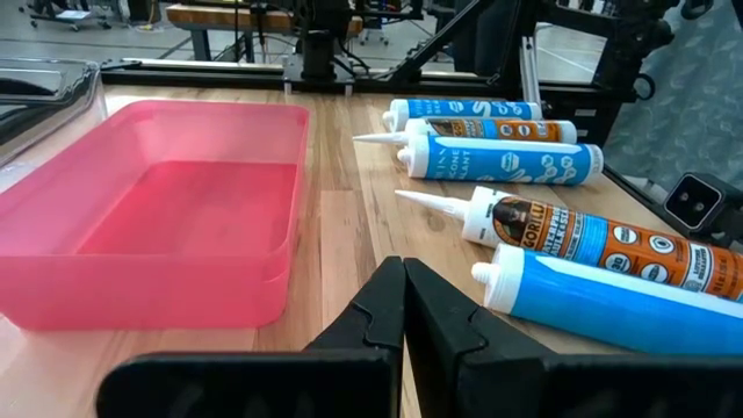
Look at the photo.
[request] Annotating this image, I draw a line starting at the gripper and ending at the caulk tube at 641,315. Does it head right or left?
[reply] right
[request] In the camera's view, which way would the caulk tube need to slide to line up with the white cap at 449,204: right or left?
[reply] left
